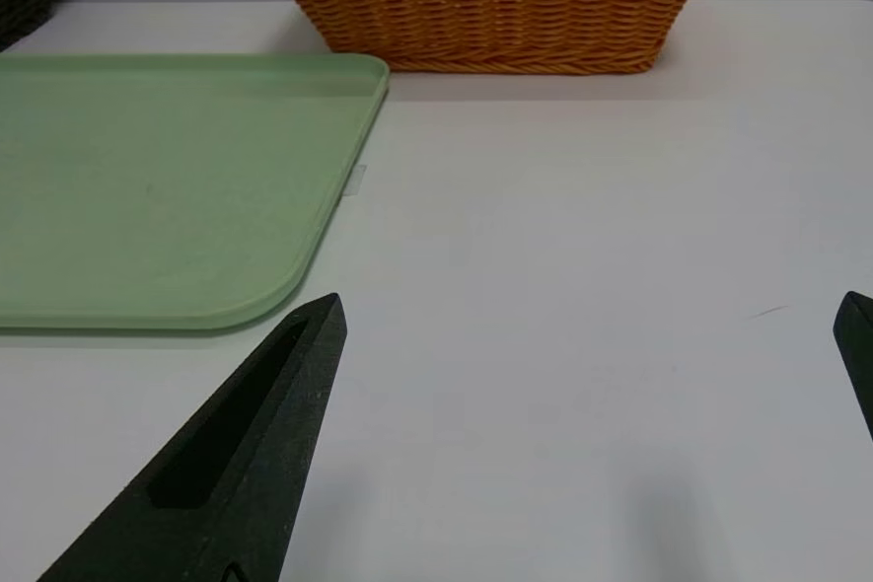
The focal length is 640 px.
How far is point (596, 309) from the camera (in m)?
0.271
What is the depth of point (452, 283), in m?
0.284
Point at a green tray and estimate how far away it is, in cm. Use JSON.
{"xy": [121, 181], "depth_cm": 34.4}
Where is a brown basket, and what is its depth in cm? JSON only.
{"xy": [460, 28], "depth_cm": 42.1}
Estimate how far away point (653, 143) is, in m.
0.379
